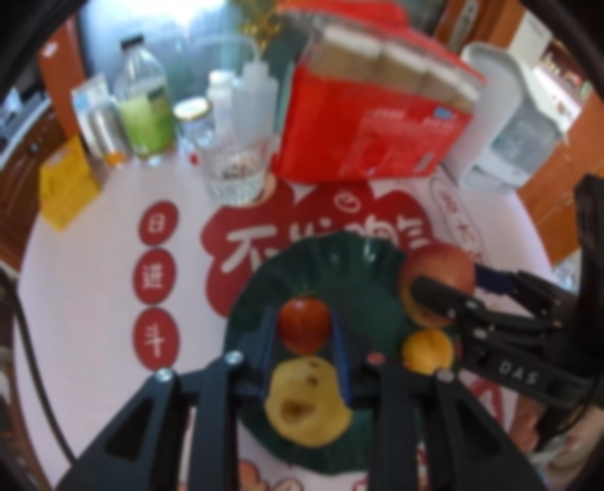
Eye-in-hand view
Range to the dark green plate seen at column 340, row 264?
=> approximately 8.9 in
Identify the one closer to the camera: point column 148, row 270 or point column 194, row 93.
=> point column 148, row 270
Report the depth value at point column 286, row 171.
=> approximately 10.7 in
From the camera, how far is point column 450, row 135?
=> approximately 9.8 in
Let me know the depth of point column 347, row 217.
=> approximately 11.1 in
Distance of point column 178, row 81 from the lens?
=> approximately 9.3 in
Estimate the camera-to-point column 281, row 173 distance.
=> approximately 11.0 in
